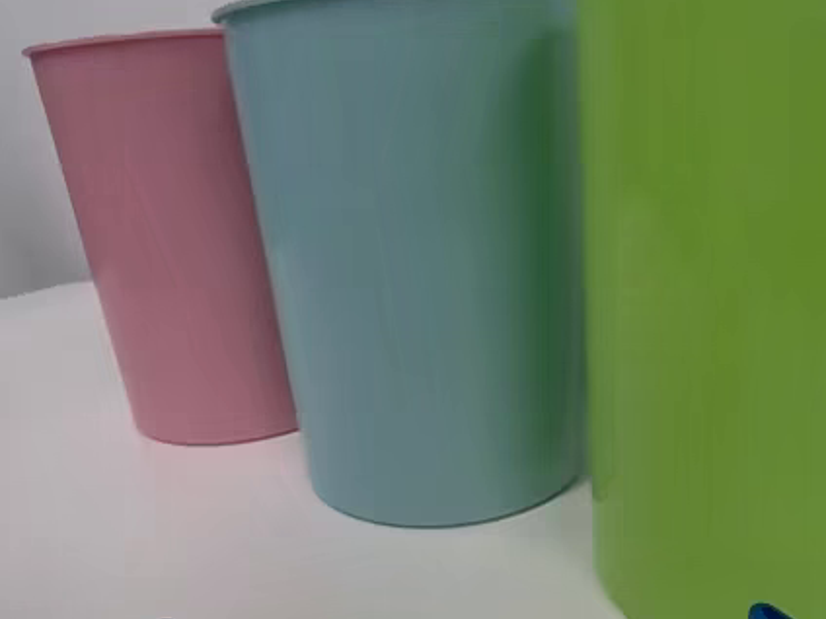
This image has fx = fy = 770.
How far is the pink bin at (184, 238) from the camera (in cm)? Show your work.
Physical size ≈ 22.2 cm
Edges: (122, 35), (200, 444)
Apparent size = √((200 − 122)² + (444 − 35)²) = 416 px
Distance = focal length × physical size / apparent size = 770 × 22.2 / 416 = 41.1 cm
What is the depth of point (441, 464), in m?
0.343
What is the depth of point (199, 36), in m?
0.368
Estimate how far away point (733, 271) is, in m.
0.204
